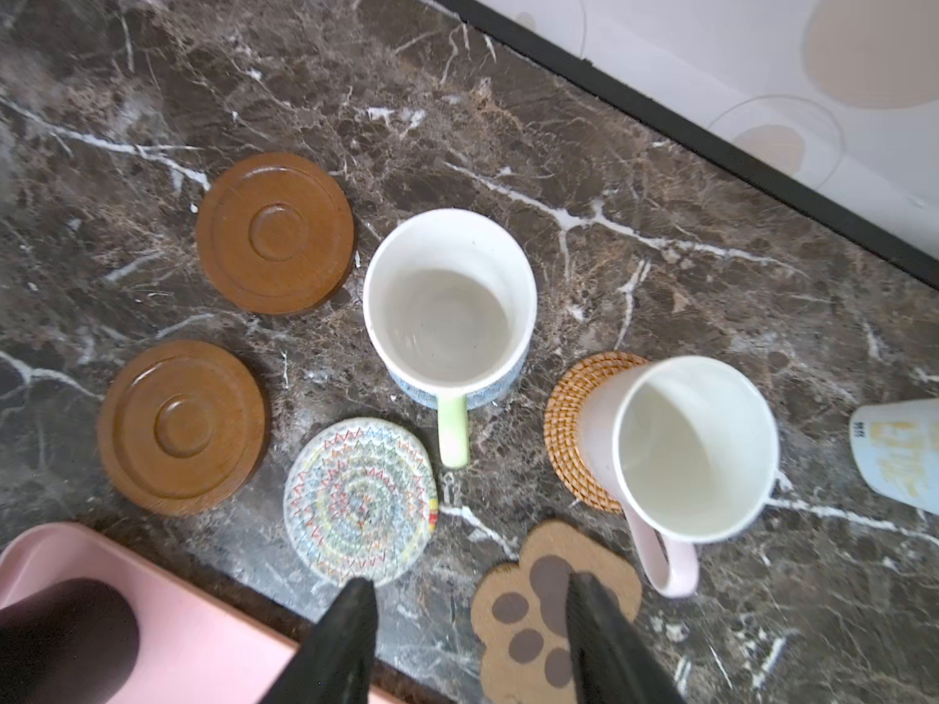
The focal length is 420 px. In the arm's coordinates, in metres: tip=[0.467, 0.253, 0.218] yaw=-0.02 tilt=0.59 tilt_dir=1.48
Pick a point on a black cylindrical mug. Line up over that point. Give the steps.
Black cylindrical mug: at (23, 672)
Spot straight below the gripper: (458, 474)
Gap right in the image ≈ -0.216 m
Gap up in the image ≈ -0.081 m
Image right, in the arm's axes = (cos(yaw), sin(yaw)) = (cos(-0.02), sin(-0.02)) = (1.000, -0.020)
Image up, in the arm's axes = (-sin(yaw), cos(yaw)) = (0.020, 1.000)
Move = gap right × image right + gap up × image up = -0.216 × (1.000, -0.020) + (-0.081) × (0.020, 1.000) = (-0.218, -0.077) m
Goal = tip + move = (0.467, 0.253) + (-0.218, -0.077) = (0.249, 0.176) m
Distance to move = √((-0.218)² + (-0.077)²) = 0.231 m
Lined up to begin with (within 0.02 m)? 0.231 ≥ 0.02, so no
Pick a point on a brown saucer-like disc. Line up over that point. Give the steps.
Brown saucer-like disc: at (276, 235)
Spot straight below the gripper: (458, 474)
Gap right in the image ≈ -0.133 m
Gap up in the image ≈ 0.157 m
Image right, in the arm's axes = (cos(yaw), sin(yaw)) = (cos(-0.02), sin(-0.02)) = (1.000, -0.020)
Image up, in the arm's axes = (-sin(yaw), cos(yaw)) = (0.020, 1.000)
Move = gap right × image right + gap up × image up = -0.133 × (1.000, -0.020) + 0.157 × (0.020, 1.000) = (-0.130, 0.160) m
Goal = tip + move = (0.467, 0.253) + (-0.130, 0.160) = (0.337, 0.413) m
Distance to move = √((-0.130)² + 0.160²) = 0.206 m
Lined up to begin with (within 0.02 m)? 0.206 ≥ 0.02, so no
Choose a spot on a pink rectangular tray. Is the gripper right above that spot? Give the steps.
Pink rectangular tray: at (214, 659)
Spot straight below the gripper: (458, 474)
Gap right in the image ≈ -0.162 m
Gap up in the image ≈ -0.113 m
Image right, in the arm's axes = (cos(yaw), sin(yaw)) = (cos(-0.02), sin(-0.02)) = (1.000, -0.020)
Image up, in the arm's axes = (-sin(yaw), cos(yaw)) = (0.020, 1.000)
Move = gap right × image right + gap up × image up = -0.162 × (1.000, -0.020) + (-0.113) × (0.020, 1.000) = (-0.164, -0.110) m
Goal = tip + move = (0.467, 0.253) + (-0.164, -0.110) = (0.303, 0.143) m
Distance to move = √((-0.164)² + (-0.110)²) = 0.197 m
Lined up (within 0.02 m)? 0.197 ≥ 0.02, so no
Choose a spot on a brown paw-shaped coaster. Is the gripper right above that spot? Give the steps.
Brown paw-shaped coaster: at (519, 602)
Spot straight below the gripper: (458, 474)
Gap right in the image ≈ 0.043 m
Gap up in the image ≈ -0.079 m
Image right, in the arm's axes = (cos(yaw), sin(yaw)) = (cos(-0.02), sin(-0.02)) = (1.000, -0.020)
Image up, in the arm's axes = (-sin(yaw), cos(yaw)) = (0.020, 1.000)
Move = gap right × image right + gap up × image up = 0.043 × (1.000, -0.020) + (-0.079) × (0.020, 1.000) = (0.041, -0.080) m
Goal = tip + move = (0.467, 0.253) + (0.041, -0.080) = (0.508, 0.173) m
Distance to move = √(0.041² + (-0.080)²) = 0.090 m
Lined up (within 0.02 m)? 0.090 ≥ 0.02, so no
